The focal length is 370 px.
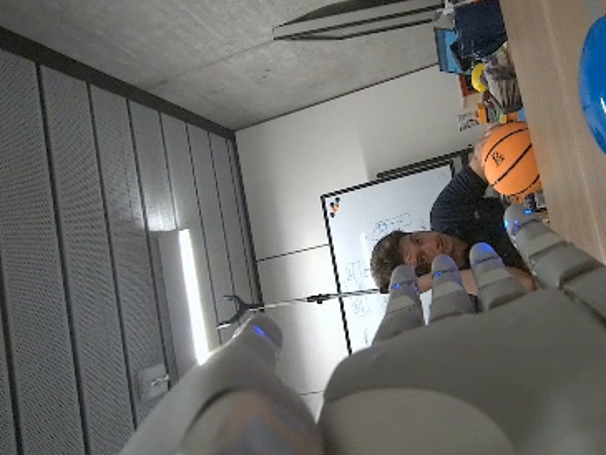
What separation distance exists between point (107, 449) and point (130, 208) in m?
1.001

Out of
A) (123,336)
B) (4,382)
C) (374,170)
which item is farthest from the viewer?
(374,170)

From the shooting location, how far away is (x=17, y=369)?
1.491 metres

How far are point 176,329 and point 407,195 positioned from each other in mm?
1424

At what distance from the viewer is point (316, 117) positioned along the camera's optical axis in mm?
2679

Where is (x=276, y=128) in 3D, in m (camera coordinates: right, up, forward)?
(-0.174, 0.671, 2.781)

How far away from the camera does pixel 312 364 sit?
8.361 feet

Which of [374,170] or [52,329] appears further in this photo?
[374,170]

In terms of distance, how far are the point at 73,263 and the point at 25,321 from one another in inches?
10.56

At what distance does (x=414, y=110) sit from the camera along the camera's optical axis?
2.444 metres

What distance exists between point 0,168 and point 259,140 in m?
1.526

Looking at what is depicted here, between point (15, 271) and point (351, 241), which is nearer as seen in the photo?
point (15, 271)

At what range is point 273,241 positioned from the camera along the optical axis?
2.755 metres

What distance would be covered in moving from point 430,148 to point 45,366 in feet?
7.287

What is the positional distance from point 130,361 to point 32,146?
92.7cm

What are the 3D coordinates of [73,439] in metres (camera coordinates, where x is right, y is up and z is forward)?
(-0.857, -0.747, 1.601)

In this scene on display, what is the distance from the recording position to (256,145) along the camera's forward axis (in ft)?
9.289

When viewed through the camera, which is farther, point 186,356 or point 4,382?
point 186,356

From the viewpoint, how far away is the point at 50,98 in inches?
70.77

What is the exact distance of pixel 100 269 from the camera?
1.838 meters

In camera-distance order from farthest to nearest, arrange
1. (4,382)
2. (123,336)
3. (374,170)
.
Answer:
1. (374,170)
2. (123,336)
3. (4,382)

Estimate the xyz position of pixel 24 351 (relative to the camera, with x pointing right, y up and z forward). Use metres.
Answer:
(-0.973, -0.405, 1.518)

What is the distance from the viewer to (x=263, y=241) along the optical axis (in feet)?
9.128
